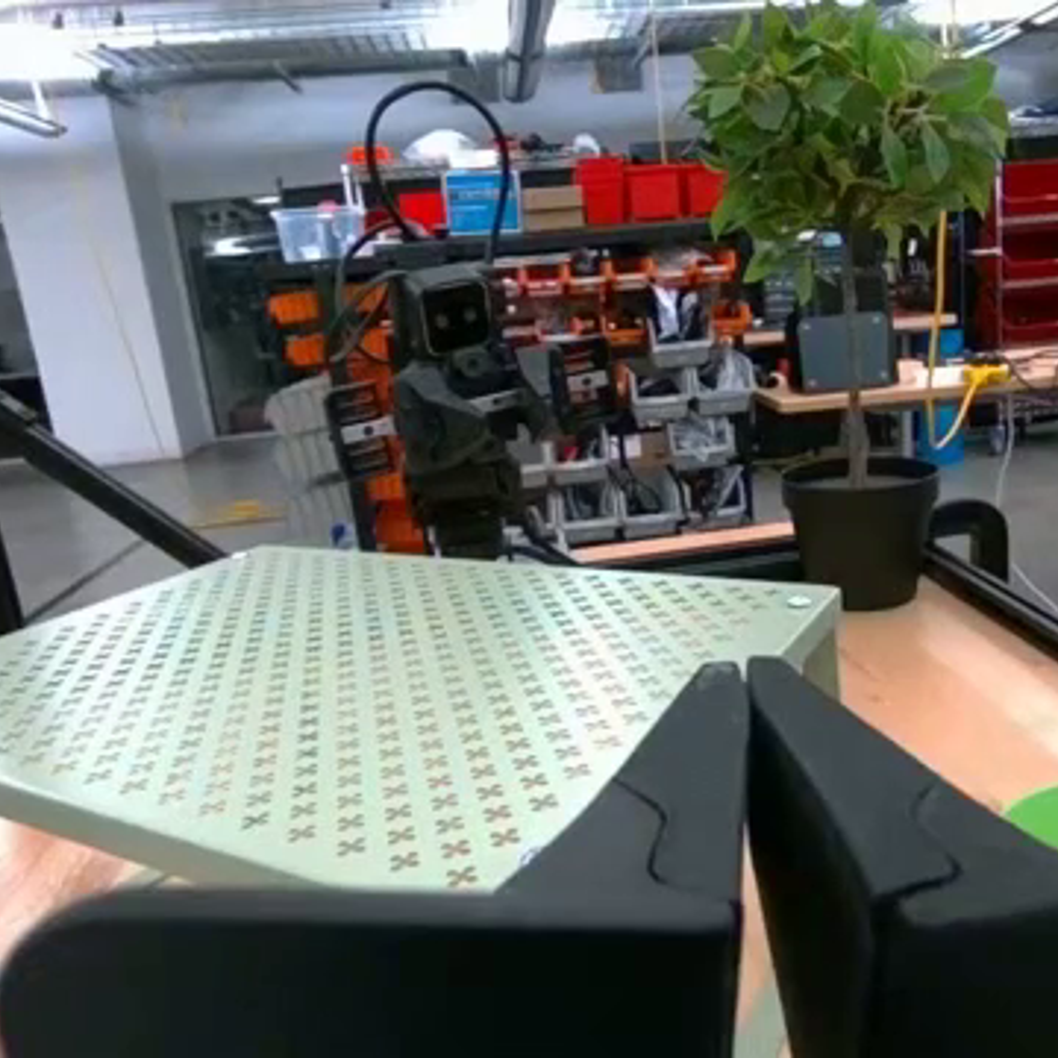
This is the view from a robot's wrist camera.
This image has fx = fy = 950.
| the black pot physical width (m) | 0.096 |
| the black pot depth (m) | 0.683 |
